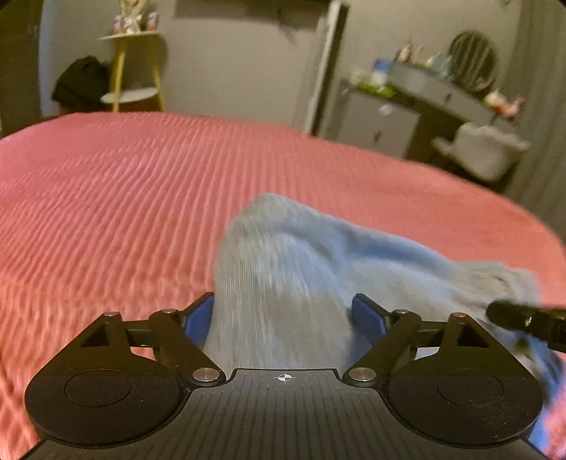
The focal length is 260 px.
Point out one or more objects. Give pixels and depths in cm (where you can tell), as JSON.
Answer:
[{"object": "grey pants", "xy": [304, 258]}, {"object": "bed", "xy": [123, 198], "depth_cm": 26.1}]

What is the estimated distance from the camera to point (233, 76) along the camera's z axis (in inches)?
58.92

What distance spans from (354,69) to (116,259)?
1.645 metres

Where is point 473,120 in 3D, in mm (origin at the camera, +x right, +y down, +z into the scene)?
(1101, -673, 1161)

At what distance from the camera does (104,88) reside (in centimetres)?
117.1

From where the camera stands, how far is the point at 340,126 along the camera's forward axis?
131.5 centimetres

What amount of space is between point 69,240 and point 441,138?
67.09 inches

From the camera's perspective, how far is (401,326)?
0.281ft

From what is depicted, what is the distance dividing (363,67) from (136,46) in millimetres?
1523

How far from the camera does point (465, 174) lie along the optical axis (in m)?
1.297

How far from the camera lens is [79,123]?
0.392 meters

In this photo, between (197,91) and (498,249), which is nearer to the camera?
(498,249)

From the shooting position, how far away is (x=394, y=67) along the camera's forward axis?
1.264 metres

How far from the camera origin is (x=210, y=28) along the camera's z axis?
4.134 ft

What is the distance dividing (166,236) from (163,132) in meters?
0.264

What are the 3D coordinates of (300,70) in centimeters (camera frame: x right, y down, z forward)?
(8.7, -107.8, 149.0)

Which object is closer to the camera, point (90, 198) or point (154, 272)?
point (154, 272)

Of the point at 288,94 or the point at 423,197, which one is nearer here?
the point at 423,197
